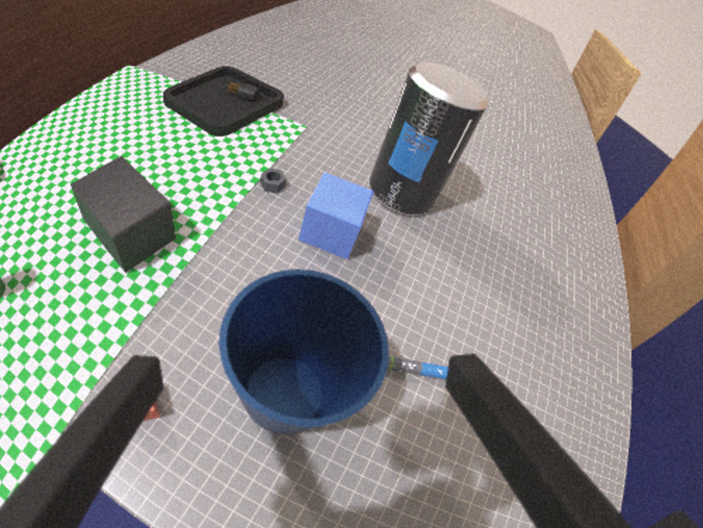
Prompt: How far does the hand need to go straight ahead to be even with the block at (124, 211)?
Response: The block at (124, 211) is 12.3 centimeters ahead.

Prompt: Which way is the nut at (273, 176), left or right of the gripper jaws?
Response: Left!

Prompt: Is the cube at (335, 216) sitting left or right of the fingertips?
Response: Going by the photo, right.

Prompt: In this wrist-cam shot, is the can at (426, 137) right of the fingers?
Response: yes

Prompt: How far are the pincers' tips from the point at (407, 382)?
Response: The gap is 14.4 centimeters.

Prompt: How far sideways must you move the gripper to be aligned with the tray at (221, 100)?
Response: Something like 9.0 centimeters to the left.

